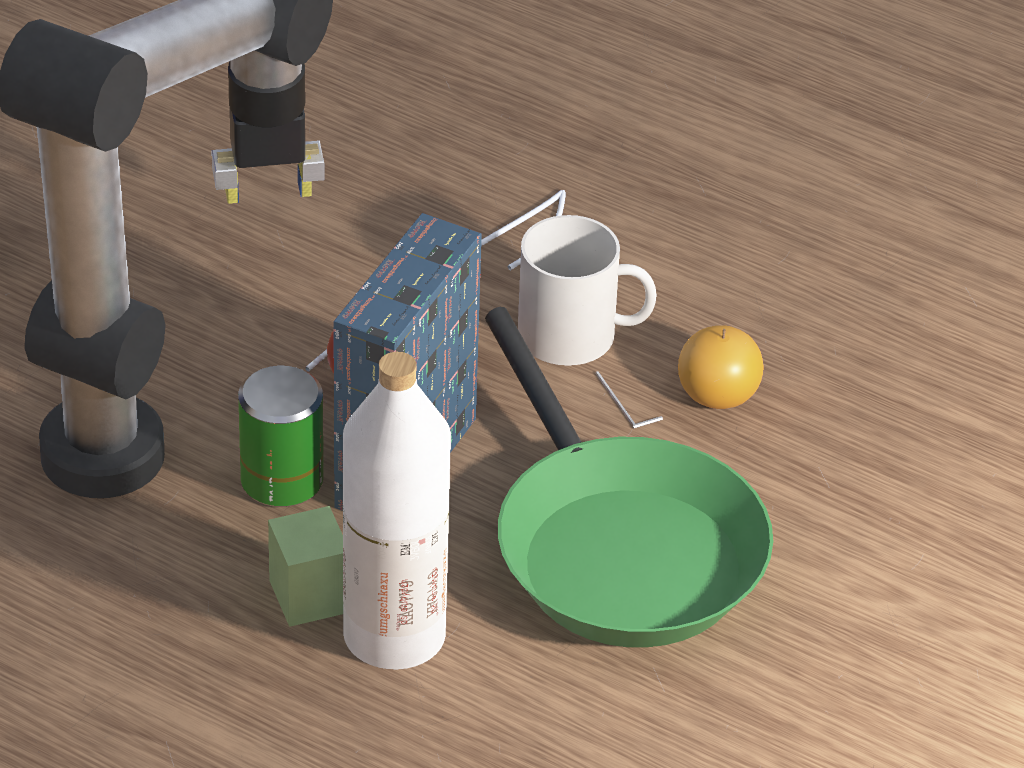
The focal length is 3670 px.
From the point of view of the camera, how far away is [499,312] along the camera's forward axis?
3.352 m

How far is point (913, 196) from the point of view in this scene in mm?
3609

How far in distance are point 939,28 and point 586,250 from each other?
0.589m

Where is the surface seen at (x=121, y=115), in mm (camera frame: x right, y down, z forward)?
(-319, -219, 3000)

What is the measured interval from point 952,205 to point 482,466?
0.598 meters

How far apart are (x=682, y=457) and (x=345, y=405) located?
31.6cm

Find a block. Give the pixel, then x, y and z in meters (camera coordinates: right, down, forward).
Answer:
(307, 565), at (-0.173, 0.154, 3.114)

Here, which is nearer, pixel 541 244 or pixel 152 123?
pixel 541 244

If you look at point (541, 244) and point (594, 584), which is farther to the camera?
point (541, 244)

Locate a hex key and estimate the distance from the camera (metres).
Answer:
(623, 409), 3.366 metres

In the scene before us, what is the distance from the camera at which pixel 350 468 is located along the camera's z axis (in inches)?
117.77

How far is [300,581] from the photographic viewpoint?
10.249ft

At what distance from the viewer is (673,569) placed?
10.549 feet

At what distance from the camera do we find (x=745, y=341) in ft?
10.969

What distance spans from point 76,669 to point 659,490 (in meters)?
0.549

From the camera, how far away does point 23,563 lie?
3.203 m

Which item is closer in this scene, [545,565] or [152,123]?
[545,565]

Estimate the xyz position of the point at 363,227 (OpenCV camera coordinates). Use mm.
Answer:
(-144, -151, 3550)

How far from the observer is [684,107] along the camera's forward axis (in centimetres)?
370.2
